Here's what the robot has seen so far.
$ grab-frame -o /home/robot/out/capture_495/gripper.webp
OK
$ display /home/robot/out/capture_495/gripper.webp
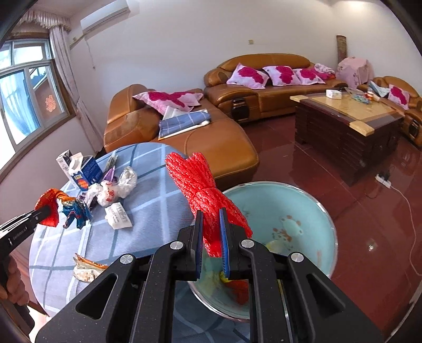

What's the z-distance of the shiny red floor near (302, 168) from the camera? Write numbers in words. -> One hundred eleven centimetres.
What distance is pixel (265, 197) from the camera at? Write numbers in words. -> Twenty-nine centimetres.
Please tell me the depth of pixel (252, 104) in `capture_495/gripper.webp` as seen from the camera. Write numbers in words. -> One hundred sixty-nine centimetres.
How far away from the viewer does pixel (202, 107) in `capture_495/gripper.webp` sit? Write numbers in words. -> One hundred sixty-six centimetres.
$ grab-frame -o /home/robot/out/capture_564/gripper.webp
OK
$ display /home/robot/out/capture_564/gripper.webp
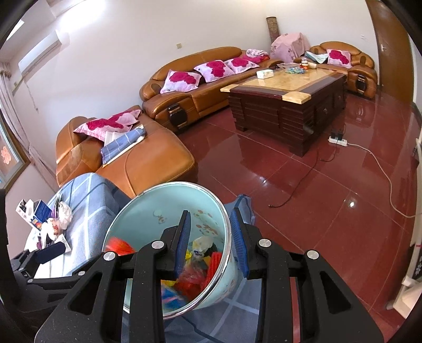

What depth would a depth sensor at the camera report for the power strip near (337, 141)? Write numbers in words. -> Ninety-seven centimetres.
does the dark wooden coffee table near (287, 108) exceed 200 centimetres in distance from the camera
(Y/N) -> N.
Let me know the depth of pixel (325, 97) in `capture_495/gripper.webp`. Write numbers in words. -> One hundred eight centimetres.
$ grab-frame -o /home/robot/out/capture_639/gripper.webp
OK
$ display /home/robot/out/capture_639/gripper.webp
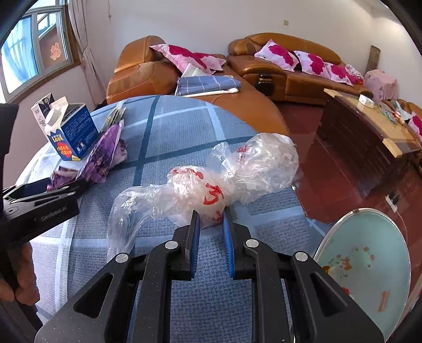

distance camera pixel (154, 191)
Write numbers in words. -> Eleven centimetres.
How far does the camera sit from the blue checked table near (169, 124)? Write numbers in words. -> Twenty-four centimetres.
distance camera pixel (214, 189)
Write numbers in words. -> Eleven centimetres.
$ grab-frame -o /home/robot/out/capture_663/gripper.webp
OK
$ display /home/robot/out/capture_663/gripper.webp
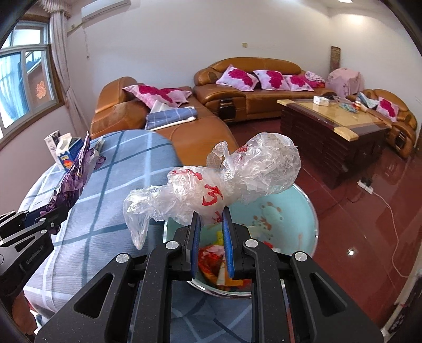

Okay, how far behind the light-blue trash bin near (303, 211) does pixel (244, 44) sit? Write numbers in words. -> One hundred eighty-eight centimetres.
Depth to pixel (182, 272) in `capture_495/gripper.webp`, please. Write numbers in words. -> Seven centimetres.
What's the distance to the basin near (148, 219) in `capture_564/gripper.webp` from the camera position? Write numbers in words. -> Thirty centimetres.
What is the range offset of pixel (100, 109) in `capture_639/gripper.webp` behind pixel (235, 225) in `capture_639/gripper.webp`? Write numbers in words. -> Twenty-four centimetres.
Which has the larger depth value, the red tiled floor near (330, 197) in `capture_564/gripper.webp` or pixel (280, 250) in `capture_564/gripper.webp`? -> The red tiled floor near (330, 197) in `capture_564/gripper.webp`.
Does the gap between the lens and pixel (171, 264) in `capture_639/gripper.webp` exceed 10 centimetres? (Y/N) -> N.
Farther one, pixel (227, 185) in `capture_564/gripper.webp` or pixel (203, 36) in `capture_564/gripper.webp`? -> Pixel (203, 36) in `capture_564/gripper.webp`.
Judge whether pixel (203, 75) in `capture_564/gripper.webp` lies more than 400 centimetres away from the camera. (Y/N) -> N.
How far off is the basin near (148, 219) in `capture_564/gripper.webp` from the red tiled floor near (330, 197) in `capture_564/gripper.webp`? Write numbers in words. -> Ninety-two centimetres.
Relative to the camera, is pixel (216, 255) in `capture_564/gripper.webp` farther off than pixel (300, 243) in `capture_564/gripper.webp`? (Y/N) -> N.
